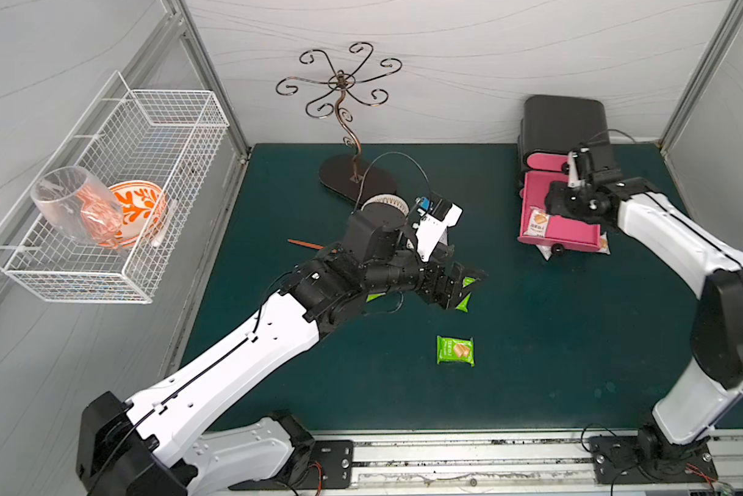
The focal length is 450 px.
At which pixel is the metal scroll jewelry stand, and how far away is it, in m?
(354, 175), 1.140 m
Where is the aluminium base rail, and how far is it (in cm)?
(474, 470), 75.3 cm
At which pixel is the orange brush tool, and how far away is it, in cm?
(324, 248), 57.7 cm
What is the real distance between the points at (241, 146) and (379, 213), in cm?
84.1
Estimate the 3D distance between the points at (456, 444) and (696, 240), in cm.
53.3
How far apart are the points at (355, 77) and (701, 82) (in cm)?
83.7
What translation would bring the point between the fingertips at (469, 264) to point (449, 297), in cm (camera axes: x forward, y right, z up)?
-9.1, -3.4, -3.0
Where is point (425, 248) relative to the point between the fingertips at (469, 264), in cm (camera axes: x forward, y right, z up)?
-7.6, -6.7, 3.6
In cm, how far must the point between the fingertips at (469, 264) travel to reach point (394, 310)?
13.9
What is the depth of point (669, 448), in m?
0.644
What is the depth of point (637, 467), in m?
0.740
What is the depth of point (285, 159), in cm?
121.2
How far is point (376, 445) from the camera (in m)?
0.782
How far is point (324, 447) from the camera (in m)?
0.764
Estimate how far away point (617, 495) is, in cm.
70.7
